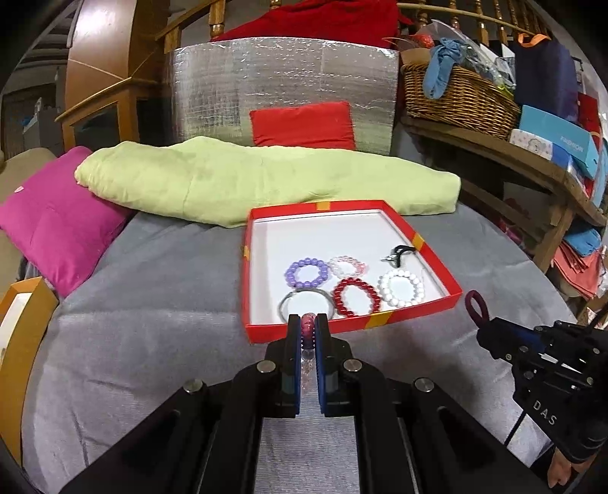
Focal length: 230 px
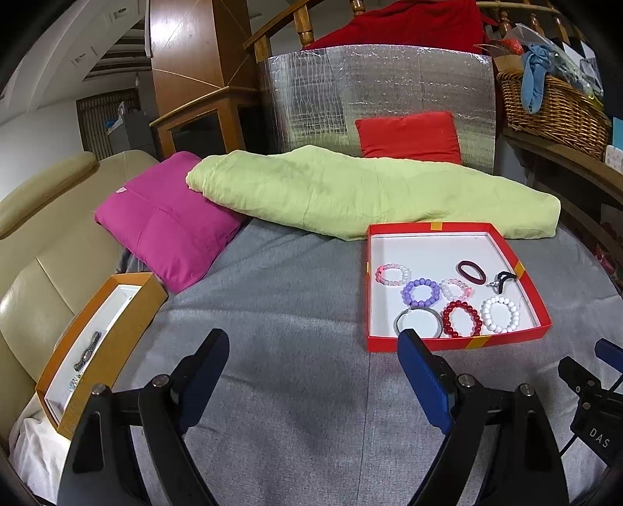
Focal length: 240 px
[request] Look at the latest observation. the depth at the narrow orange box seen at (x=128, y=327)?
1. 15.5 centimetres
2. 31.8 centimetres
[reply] 2. 31.8 centimetres
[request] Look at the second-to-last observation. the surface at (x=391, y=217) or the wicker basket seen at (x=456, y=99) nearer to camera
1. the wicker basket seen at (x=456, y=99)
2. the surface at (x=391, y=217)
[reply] 2. the surface at (x=391, y=217)
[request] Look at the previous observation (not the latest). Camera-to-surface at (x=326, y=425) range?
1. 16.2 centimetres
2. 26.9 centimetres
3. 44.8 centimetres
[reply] 1. 16.2 centimetres
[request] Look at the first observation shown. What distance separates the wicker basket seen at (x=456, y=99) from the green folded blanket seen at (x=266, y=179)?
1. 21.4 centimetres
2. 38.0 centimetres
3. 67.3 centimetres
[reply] 3. 67.3 centimetres
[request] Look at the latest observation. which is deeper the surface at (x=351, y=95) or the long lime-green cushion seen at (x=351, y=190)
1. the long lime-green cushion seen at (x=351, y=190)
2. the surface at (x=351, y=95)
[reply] 2. the surface at (x=351, y=95)
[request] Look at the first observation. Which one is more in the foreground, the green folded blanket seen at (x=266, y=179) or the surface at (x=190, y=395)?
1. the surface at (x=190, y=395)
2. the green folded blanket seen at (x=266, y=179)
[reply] 1. the surface at (x=190, y=395)
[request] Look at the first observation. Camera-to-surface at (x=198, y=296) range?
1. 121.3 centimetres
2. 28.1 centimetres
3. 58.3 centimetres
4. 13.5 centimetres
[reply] 2. 28.1 centimetres
